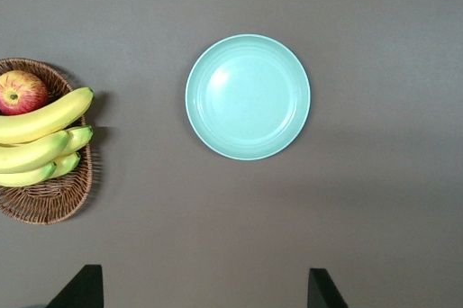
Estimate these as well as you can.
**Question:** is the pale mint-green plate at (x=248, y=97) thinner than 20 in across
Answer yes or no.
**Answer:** Yes.

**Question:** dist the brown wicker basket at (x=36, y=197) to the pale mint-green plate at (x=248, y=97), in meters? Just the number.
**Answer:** 0.411

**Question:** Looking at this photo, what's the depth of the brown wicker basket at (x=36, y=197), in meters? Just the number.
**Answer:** 0.614

